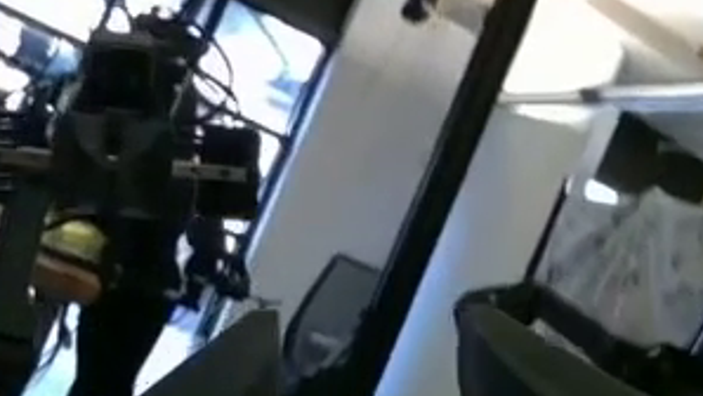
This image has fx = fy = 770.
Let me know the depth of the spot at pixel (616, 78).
4.49 m.

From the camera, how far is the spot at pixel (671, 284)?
The depth is 2.69 m.

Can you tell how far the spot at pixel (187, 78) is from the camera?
I'd estimate 0.54 m.

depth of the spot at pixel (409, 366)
Depth: 3.84 m.

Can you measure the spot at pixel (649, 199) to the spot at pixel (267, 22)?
It's about 2.32 m.

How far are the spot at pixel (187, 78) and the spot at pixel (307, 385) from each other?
Estimated: 0.39 m.

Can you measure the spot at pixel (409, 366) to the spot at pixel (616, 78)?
approx 2.07 m

